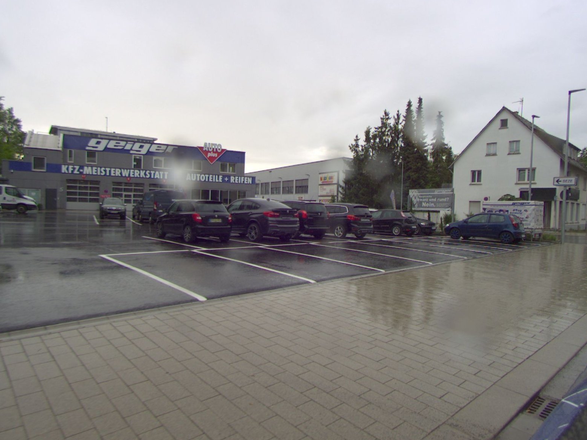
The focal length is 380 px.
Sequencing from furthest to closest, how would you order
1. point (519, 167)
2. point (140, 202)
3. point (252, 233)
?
point (519, 167)
point (140, 202)
point (252, 233)

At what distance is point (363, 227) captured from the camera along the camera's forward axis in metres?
17.4

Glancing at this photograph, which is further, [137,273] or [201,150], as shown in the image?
[201,150]

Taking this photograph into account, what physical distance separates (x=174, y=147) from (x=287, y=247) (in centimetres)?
4053

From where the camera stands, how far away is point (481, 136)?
40.4 m

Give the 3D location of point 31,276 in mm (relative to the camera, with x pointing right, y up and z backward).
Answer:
(-4446, -917, -6130)

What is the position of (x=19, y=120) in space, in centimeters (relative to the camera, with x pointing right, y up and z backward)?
(-5797, 2014, -7593)

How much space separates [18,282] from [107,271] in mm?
1417

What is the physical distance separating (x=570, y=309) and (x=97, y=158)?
46.2 m

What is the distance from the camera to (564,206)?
3724cm

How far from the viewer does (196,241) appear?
13.0 m

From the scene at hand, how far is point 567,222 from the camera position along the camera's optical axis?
123 ft

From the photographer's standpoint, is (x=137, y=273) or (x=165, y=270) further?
(x=165, y=270)

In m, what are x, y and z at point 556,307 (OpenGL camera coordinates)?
(14.28, -4.59, -21.38)

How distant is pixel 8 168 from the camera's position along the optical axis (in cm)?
3634

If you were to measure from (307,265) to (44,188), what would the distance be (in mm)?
39551

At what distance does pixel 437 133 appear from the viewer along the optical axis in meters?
45.9

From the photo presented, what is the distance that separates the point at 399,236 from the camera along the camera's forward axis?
21075mm

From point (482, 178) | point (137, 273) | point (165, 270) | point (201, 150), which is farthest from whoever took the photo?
point (201, 150)

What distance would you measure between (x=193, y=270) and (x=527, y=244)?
17.1 metres

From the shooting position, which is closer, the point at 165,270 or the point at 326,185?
the point at 165,270

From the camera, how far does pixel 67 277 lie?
626 cm

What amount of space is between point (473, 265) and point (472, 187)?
3381 centimetres
